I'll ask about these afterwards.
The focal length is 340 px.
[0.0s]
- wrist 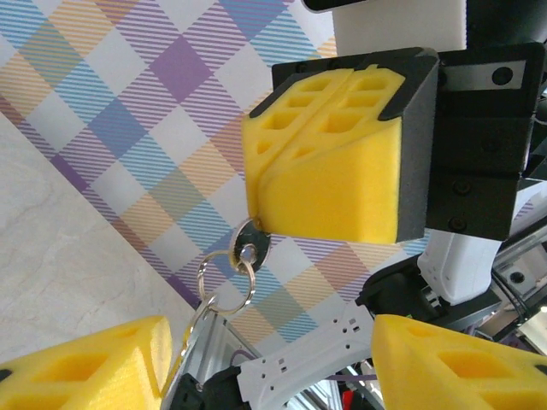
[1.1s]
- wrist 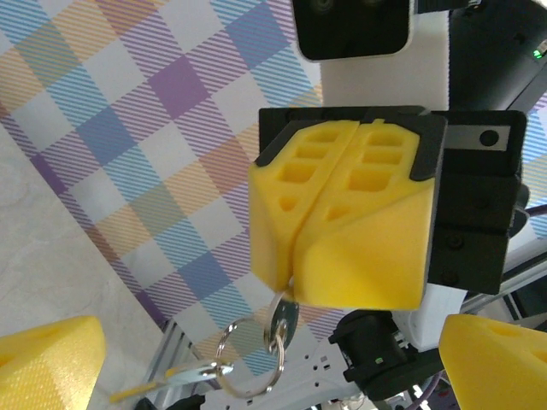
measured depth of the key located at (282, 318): 6.9 cm.
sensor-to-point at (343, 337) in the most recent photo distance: 41.6 cm.
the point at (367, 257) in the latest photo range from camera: 7.2 cm.
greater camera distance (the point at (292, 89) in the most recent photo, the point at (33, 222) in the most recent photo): The point at (292, 89) in the most recent photo.
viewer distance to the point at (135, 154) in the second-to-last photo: 68.4 cm.
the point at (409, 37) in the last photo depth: 11.5 cm.
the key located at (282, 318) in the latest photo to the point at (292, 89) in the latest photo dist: 62.6 cm.
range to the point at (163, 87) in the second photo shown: 63.9 cm.
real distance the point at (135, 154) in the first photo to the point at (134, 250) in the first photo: 19.5 cm.
